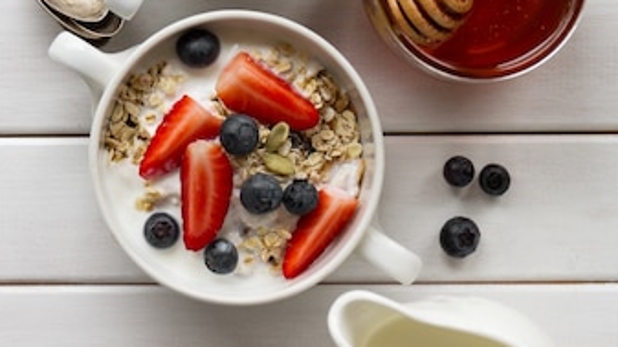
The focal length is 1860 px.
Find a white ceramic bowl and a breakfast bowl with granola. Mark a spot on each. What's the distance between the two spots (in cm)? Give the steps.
White ceramic bowl: pixel (131, 184), depth ≈ 70.8 cm
Breakfast bowl with granola: pixel (237, 156), depth ≈ 69.9 cm
Offset across the image ≈ 4.1 cm
Depth offset = 70.8 - 69.9 = 0.9 cm
Total distance = sqrt(offset across the image^2 + depth offset^2) = sqrt(4.1^2 + 0.9^2) = 4.2 cm
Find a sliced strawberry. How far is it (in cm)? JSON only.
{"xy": [204, 191], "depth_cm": 69.4}
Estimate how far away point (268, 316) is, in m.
0.741
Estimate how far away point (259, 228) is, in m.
0.706
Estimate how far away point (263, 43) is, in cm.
70.9
